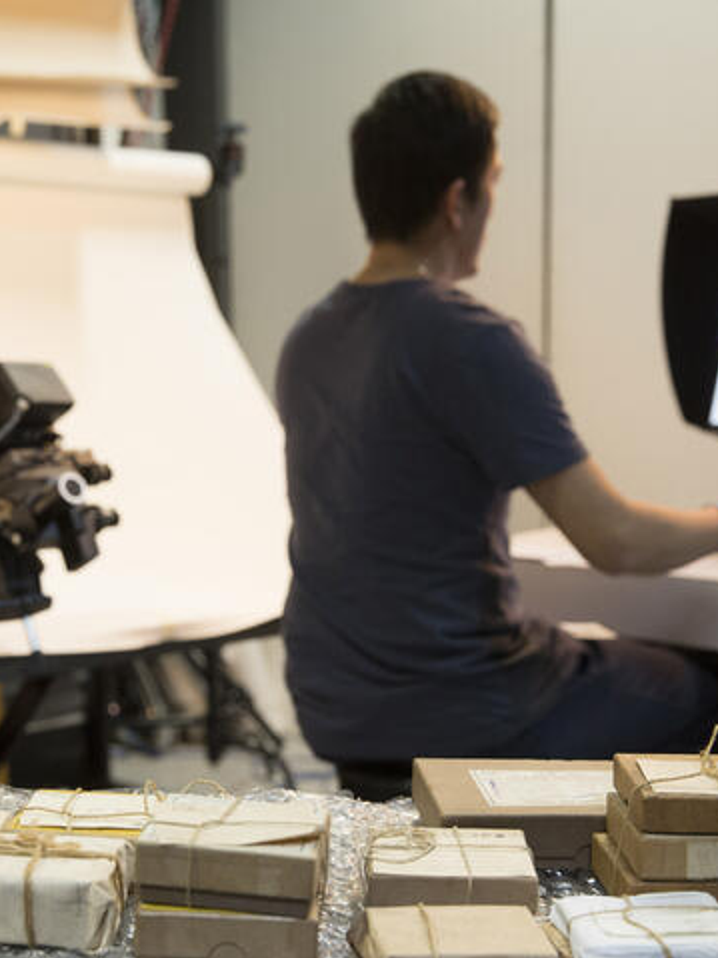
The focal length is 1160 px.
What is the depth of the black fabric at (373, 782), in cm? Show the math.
Opposite edges: (337, 782), (412, 782)
Physical span ≈ 9.7 cm
Apparent span = 412 - 337 = 75 px
Depth = focal length * physical span / apparent span = 1160 * 9.7 / 75 = 150.0 cm
